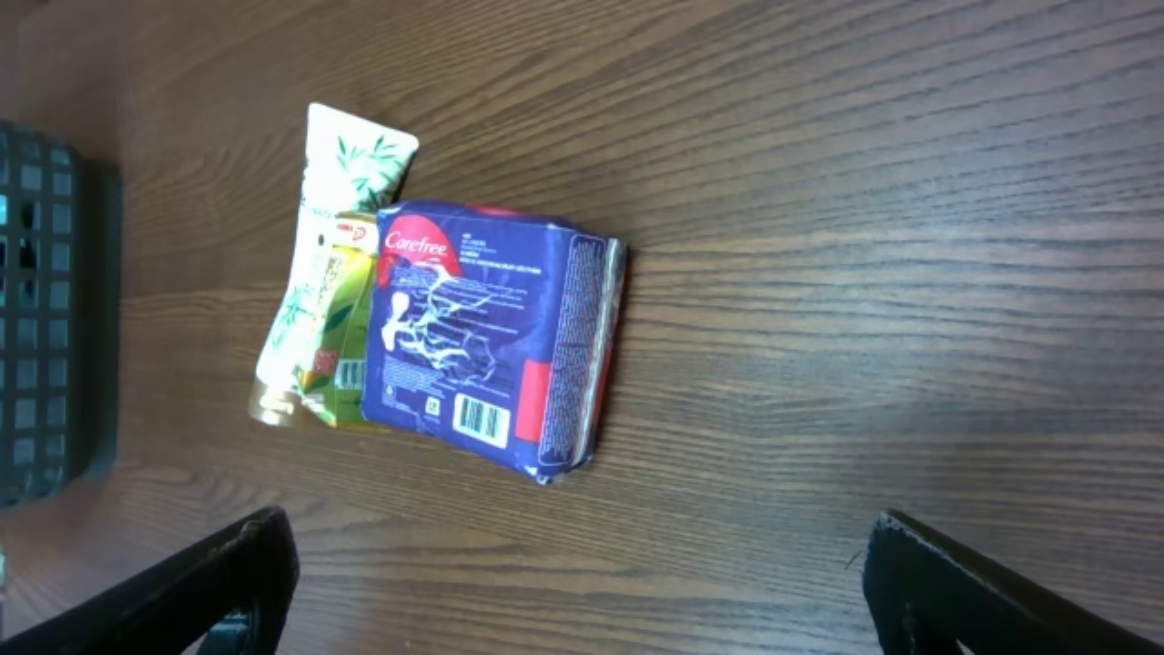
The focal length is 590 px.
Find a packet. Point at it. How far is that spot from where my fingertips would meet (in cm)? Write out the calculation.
Where the fingertips would meet: pixel (575, 541), depth ≈ 9.5 cm
Packet: pixel (310, 384), depth ≈ 34.2 cm
Ahead = object depth − fingertip depth = 34.2 − 9.5 = 24.7 cm
Right of the fingertips ≈ -15.5 cm
Down from the fingertips ≈ 0.0 cm
Total distance = √(ahead² + right² + down²) = √(24.7² + (-15.5)² + 0.0²) = 29.2 cm
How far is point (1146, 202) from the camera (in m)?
0.206
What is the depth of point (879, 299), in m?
0.248
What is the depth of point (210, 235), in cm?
51.8
